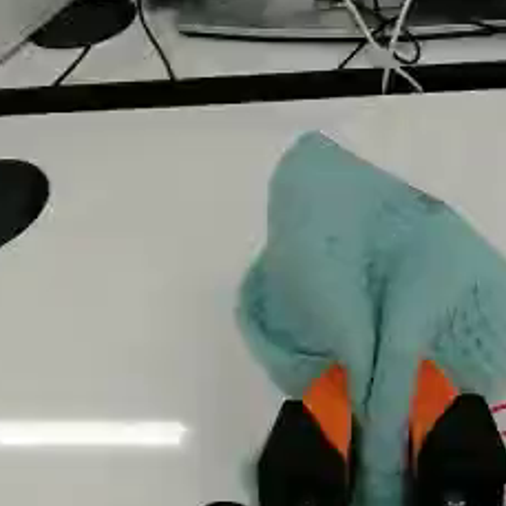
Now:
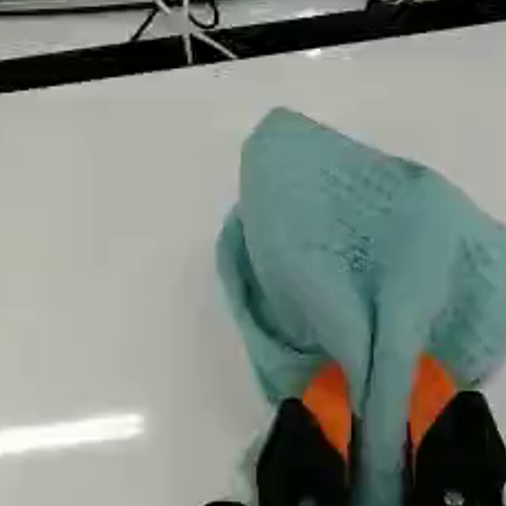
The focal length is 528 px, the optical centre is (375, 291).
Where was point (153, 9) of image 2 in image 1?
[360, 43]
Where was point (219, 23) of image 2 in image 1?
[419, 60]
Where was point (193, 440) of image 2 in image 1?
hidden
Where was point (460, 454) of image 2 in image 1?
on the gripper
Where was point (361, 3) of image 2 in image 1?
out of view
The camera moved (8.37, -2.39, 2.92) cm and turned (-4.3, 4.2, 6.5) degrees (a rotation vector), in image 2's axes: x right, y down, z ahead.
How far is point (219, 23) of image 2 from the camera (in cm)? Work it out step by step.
Same point in image 1: (419, 60)
Lens distortion: small
Corrected for the turn = (419, 60) rotated by (4.3, -4.2, -6.5) degrees = (352, 10)
Parallax in x = 352 - 219 = 133 px
Pixels from centre = 352 - 375 = -23 px
Depth = (focal length · move right - pixels from centre · move ahead) / parallax = (528 · 8.37 - (-23) · 2.92) / 133 = (4419.36 - (-67.16)) / 133 = 4486.52 / 133 = 33.7 cm
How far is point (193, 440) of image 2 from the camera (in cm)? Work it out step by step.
Same point in image 1: hidden, so can't triangulate
Depth by eye ≈ 20.7 cm
